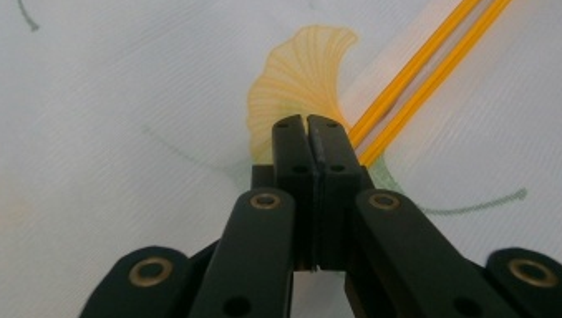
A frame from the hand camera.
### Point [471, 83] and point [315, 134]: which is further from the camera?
point [471, 83]

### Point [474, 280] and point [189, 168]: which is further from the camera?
point [189, 168]

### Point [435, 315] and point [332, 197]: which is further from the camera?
point [332, 197]

